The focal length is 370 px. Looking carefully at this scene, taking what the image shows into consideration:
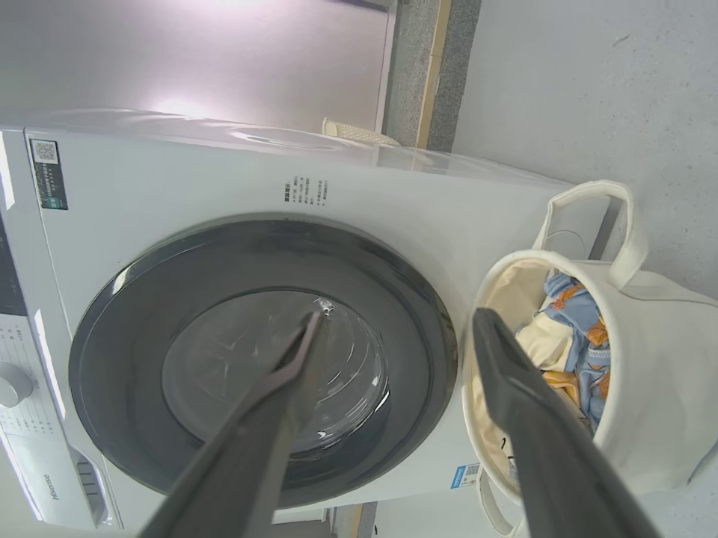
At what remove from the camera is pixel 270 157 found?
15.68 inches

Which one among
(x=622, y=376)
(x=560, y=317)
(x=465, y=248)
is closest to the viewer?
(x=622, y=376)

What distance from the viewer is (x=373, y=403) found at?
0.585 metres

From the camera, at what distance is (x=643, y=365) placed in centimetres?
29.3

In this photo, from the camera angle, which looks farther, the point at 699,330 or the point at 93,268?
the point at 93,268

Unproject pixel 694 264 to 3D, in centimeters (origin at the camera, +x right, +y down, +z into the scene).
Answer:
(41.8, -0.6, 41.0)

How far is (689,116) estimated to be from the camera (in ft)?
1.396

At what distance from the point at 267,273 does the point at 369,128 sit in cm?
108.2

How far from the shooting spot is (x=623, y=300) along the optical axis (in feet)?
1.031

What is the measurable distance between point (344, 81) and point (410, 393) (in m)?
1.135

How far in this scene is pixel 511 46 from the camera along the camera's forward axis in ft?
2.711

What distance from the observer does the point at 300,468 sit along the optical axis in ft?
1.917

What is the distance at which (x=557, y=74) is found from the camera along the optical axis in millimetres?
678

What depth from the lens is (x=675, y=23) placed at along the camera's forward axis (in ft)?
1.457

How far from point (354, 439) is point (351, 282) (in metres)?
0.293

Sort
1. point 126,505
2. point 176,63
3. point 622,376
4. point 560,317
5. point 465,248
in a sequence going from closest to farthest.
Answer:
point 622,376, point 560,317, point 465,248, point 126,505, point 176,63

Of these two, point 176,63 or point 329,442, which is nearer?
point 329,442

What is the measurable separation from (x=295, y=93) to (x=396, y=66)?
35.3cm

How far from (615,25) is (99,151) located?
74.5 centimetres

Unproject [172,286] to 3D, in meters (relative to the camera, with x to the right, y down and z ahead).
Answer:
(-0.196, 0.019, 0.411)

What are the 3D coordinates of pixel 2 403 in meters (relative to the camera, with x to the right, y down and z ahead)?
(-0.433, 0.164, 0.472)

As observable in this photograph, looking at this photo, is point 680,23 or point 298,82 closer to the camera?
point 680,23

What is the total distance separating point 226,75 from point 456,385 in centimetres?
119.0
